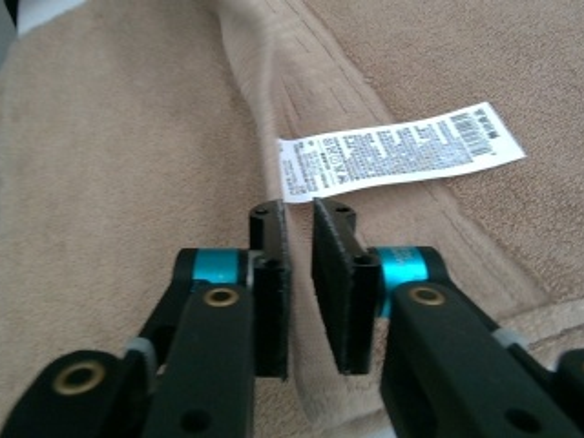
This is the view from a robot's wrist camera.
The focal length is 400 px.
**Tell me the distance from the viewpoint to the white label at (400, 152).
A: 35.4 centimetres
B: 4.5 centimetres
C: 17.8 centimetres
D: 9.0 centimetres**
C: 17.8 centimetres

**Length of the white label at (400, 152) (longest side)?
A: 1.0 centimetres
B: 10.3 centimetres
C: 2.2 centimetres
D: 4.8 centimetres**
B: 10.3 centimetres

